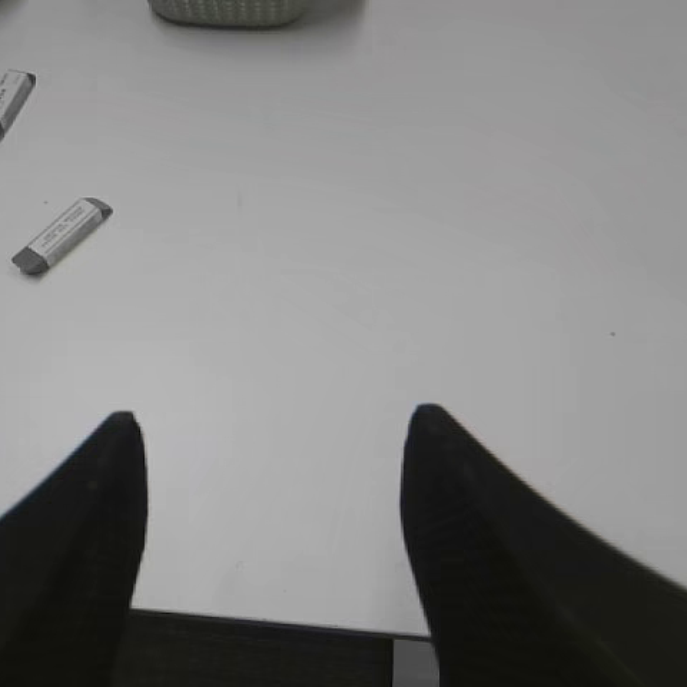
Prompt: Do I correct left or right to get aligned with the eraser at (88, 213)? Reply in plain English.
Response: Going by the photo, left.

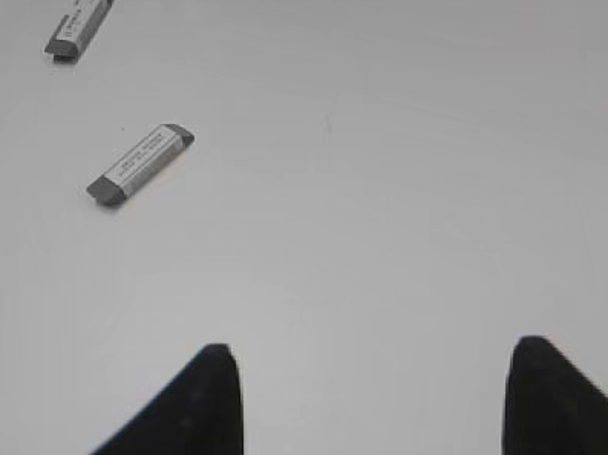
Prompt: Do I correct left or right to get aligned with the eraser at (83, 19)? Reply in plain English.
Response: Going by the photo, left.

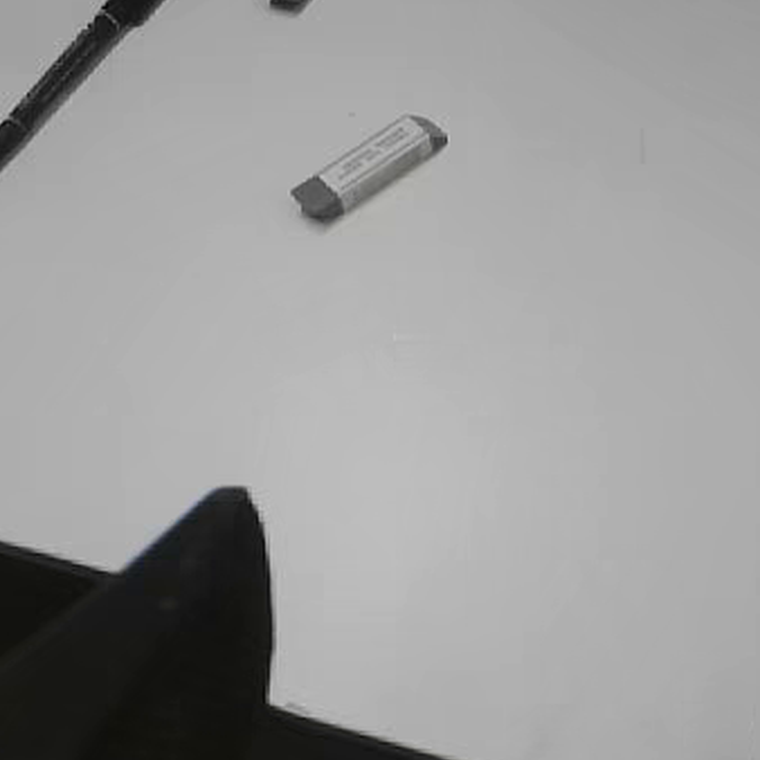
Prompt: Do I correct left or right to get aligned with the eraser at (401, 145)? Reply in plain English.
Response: Going by the photo, left.

